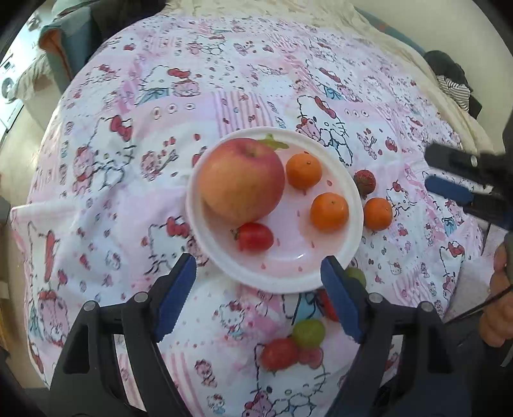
[request] I want the one farther from the camera, the plate @ (x=287, y=268) or the apple @ (x=241, y=178).
[reply] The plate, by depth.
[request] Tell me how far into the scene the red tomato @ (x=280, y=353) sits, measured from the camera.
[reply] Close to 13.2cm.
[request] Give me the range from the camera to the bedspread @ (x=102, y=225).
[reply] Estimated at 15.5cm.
